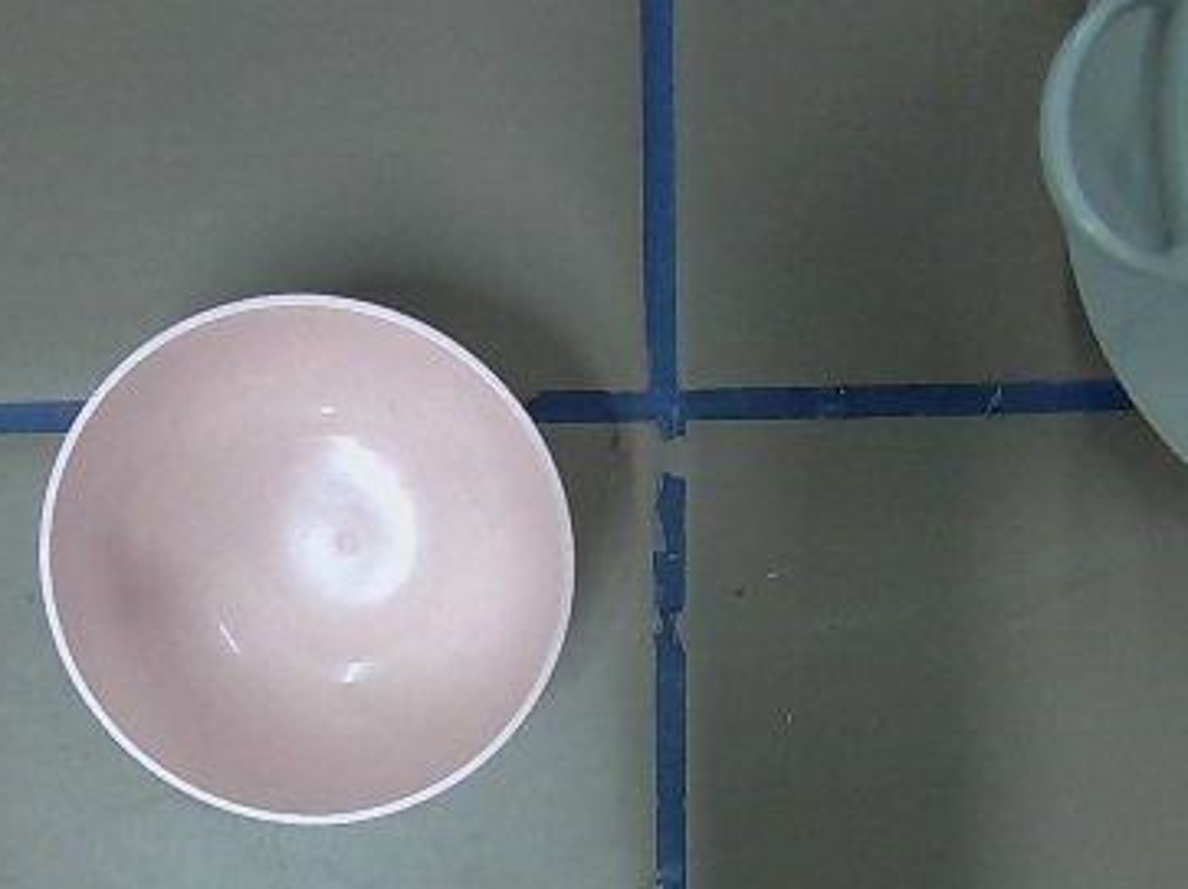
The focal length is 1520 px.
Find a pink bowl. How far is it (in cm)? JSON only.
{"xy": [306, 529], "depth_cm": 48.3}
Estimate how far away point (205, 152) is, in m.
0.475
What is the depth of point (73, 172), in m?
0.476
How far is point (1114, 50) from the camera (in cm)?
36.0
